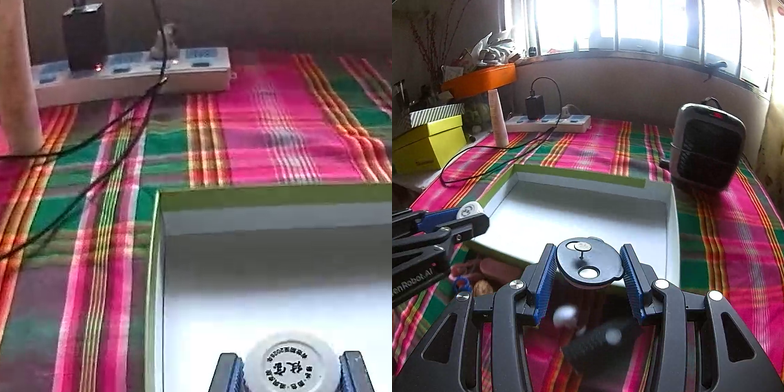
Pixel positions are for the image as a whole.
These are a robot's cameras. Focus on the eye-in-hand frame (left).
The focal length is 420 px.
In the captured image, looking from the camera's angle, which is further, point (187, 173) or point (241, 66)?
point (241, 66)

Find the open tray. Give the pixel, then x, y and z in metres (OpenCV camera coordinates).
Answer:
[358, 291], at (0.087, 0.051, 0.211)

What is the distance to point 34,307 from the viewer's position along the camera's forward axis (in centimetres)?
22.1

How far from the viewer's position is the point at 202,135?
0.35m

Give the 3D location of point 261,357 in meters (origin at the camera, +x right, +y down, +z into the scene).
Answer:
(0.017, 0.043, 0.106)

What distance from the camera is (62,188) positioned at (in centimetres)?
30.5

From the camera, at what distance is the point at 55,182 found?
0.31 m

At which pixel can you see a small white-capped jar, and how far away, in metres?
[291, 386], 0.099 metres

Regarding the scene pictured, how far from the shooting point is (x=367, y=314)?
0.654ft

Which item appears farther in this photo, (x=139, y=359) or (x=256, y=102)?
(x=256, y=102)

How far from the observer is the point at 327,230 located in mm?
248

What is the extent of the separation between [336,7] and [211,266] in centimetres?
47.6

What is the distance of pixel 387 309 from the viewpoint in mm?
200

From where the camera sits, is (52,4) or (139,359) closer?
(139,359)

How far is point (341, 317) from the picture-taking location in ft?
0.65

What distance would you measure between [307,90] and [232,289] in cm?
27.7

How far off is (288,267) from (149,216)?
9.6 cm

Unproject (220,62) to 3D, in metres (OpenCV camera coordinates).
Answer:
(0.021, -0.137, 0.421)

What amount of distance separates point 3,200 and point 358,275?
0.26 meters
